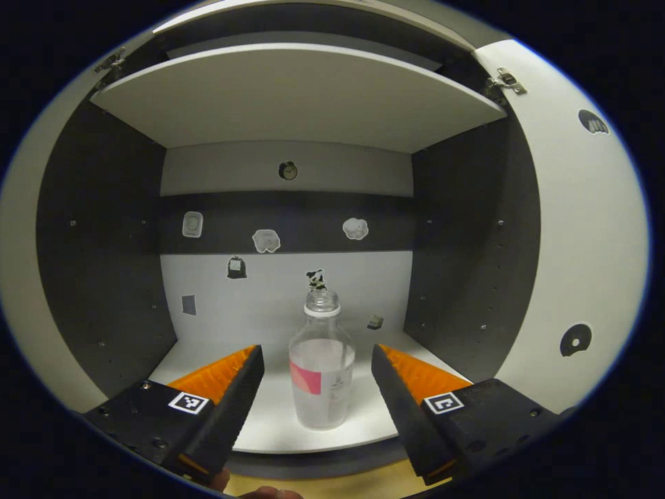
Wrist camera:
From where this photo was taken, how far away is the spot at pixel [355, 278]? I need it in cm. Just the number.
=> 38.4
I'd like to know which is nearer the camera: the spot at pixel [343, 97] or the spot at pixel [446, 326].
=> spot at pixel [343, 97]
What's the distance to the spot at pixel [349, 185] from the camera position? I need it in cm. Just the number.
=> 36.2
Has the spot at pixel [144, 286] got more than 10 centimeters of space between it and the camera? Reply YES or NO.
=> YES.
